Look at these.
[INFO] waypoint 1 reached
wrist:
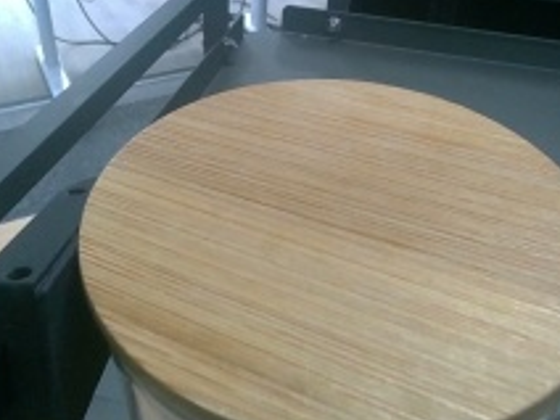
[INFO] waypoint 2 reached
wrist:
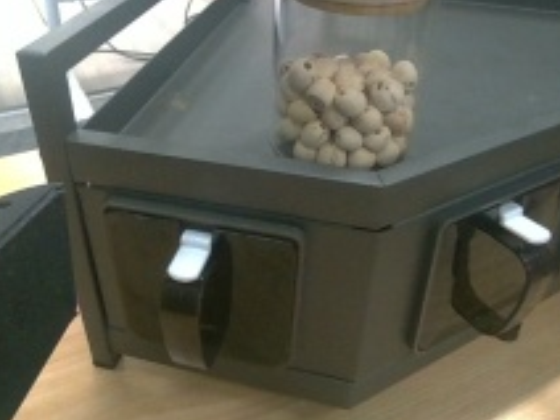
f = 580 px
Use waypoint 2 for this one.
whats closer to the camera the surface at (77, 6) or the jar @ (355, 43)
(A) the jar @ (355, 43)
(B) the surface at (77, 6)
(A)
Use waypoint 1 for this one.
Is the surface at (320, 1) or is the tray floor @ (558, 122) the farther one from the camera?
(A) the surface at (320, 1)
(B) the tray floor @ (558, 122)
(A)
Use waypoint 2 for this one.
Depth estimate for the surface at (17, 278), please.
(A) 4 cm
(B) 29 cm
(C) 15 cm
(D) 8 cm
(D)
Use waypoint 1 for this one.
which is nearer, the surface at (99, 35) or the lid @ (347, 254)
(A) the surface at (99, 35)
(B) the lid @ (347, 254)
(B)
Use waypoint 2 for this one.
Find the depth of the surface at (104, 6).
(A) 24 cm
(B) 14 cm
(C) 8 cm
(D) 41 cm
(A)
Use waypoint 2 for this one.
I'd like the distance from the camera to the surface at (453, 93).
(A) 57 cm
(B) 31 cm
(B)
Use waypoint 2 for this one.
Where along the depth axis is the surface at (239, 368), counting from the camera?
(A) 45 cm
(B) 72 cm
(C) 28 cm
(C)
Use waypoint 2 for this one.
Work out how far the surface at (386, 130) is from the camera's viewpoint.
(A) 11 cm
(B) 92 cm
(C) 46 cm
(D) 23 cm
(D)
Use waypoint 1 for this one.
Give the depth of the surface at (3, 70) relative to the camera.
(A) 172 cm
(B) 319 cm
(A)
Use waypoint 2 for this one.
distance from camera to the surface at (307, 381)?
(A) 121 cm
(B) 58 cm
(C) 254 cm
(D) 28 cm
(D)
